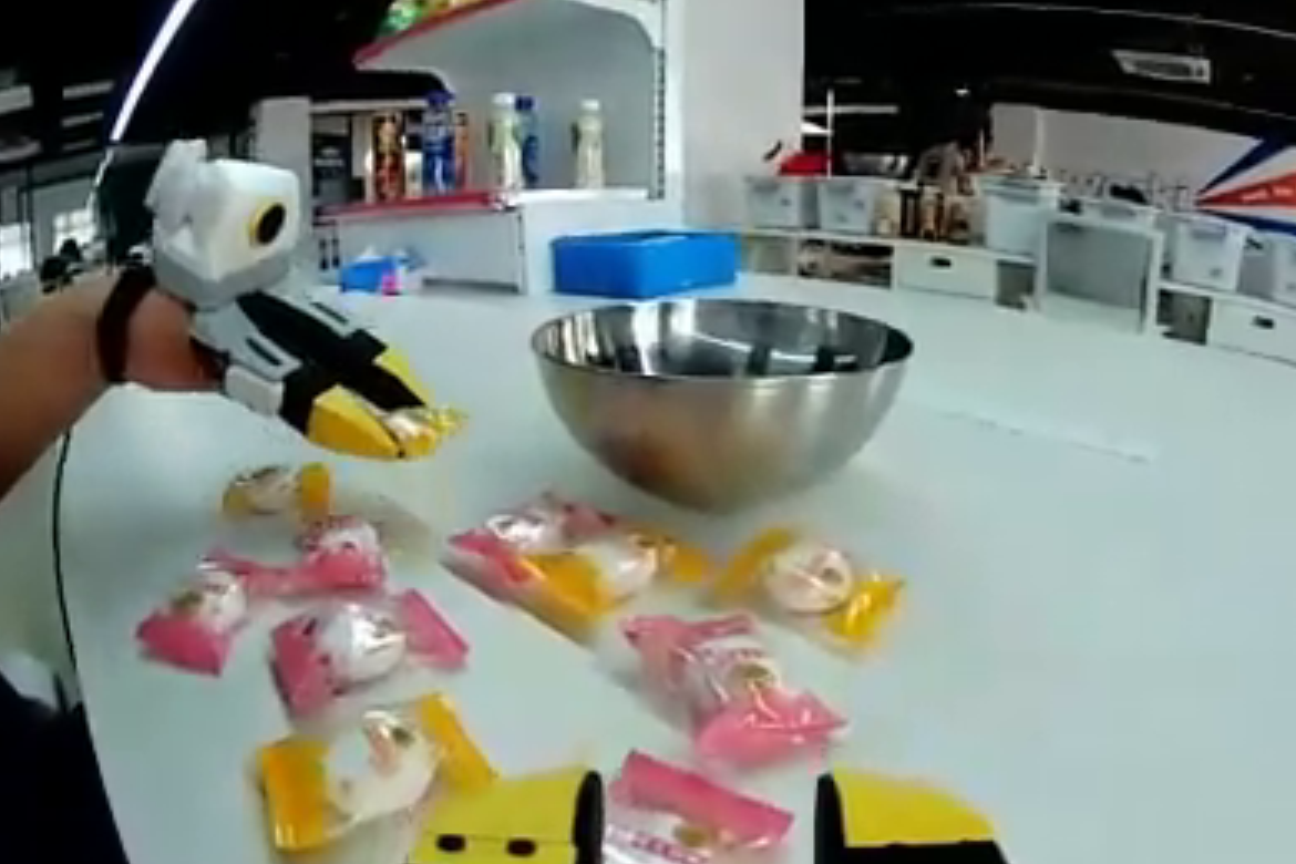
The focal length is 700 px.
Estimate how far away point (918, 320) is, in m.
0.918
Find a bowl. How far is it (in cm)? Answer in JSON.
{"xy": [722, 393], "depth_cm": 28.2}
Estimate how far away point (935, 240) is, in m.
2.466
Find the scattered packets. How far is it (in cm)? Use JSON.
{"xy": [726, 676], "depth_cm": 21.7}
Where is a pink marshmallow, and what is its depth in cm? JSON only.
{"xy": [669, 859], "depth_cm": 14.8}
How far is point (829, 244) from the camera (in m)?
2.792
